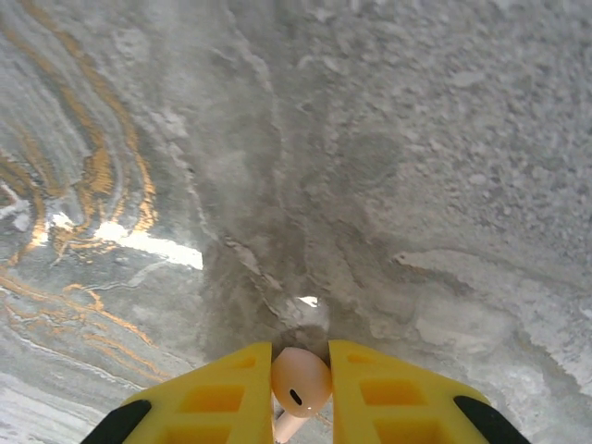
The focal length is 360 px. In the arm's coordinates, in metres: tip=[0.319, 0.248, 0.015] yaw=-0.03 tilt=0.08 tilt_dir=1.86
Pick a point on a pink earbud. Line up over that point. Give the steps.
Pink earbud: at (298, 384)
Going straight down, the gripper lands at: (301, 359)
Error right in the image ≈ -0.001 m
Error up in the image ≈ -0.002 m
Image right, in the arm's axes = (cos(yaw), sin(yaw)) = (cos(-0.03), sin(-0.03)) = (1.000, -0.030)
Image up, in the arm's axes = (-sin(yaw), cos(yaw)) = (0.030, 1.000)
Move = error right × image right + error up × image up = -0.001 × (1.000, -0.030) + (-0.002) × (0.030, 1.000) = (-0.001, -0.002) m
Goal = tip + move = (0.319, 0.248) + (-0.001, -0.002) = (0.318, 0.246) m
Length of the move = √((-0.001)² + (-0.002)²) = 0.002 m
Lined up already (within 0.02 m)? 0.002 < 0.02, so yes
